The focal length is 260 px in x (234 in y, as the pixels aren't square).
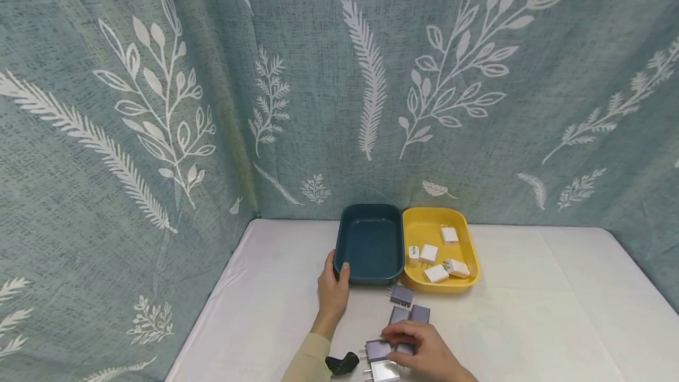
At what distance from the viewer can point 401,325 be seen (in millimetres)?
465

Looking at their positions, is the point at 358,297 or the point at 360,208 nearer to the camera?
the point at 358,297

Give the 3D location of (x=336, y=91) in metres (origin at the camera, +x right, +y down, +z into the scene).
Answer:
(-0.025, -0.187, 0.449)

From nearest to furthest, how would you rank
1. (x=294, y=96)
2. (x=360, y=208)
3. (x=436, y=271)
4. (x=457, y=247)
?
(x=294, y=96) → (x=436, y=271) → (x=457, y=247) → (x=360, y=208)

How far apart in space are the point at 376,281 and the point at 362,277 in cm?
3.6

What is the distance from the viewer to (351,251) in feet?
2.236

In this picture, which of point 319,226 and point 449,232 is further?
point 319,226

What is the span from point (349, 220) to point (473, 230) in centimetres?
34.6

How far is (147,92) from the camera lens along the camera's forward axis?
0.386 meters

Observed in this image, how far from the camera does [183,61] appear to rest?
399 mm

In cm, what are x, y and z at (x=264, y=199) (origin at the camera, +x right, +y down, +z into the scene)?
(-23.9, 2.8, 72.1)

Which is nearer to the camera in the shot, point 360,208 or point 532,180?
point 532,180

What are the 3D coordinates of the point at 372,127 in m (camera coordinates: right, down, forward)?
(0.042, -0.134, 0.507)

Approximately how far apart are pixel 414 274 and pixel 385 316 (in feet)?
0.426

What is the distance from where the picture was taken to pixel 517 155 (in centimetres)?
52.6

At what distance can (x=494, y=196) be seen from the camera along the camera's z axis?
63.4 centimetres

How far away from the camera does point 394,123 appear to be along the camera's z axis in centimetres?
51.0

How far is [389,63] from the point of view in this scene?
41.3 centimetres

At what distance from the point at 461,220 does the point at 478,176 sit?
0.499 feet

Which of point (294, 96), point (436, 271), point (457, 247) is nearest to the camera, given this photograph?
point (294, 96)

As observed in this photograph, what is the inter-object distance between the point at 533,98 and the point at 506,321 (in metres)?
0.480

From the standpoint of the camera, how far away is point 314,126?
507mm

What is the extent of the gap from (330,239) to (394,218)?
20.0 cm
